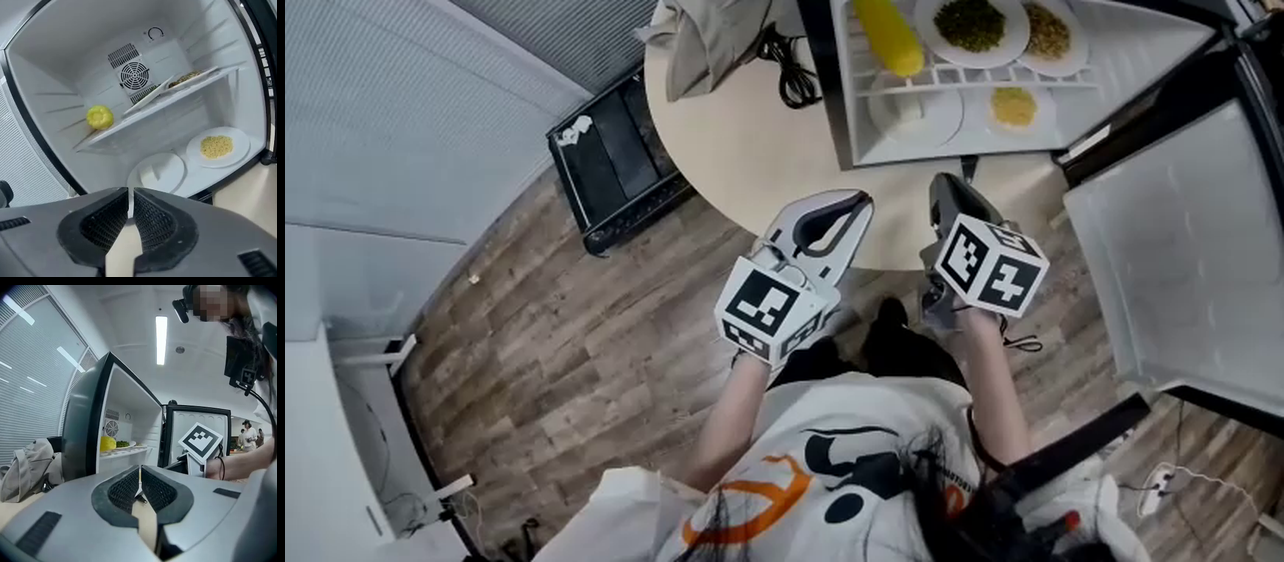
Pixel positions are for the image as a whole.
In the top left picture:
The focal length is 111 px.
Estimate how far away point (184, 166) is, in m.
0.25
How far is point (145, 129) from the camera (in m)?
0.36
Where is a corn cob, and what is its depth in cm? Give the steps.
Location: (101, 117)
Endpoints: (86, 117), (113, 117)
Size in the image = 113 - 86 = 27 px
True size ~ 4.9 cm
Depth = focal length * true size / size in the image = 111 * 4.9 / 27 = 20.1 cm
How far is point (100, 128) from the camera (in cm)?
20.7
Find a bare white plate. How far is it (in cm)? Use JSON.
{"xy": [161, 171], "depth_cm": 27.3}
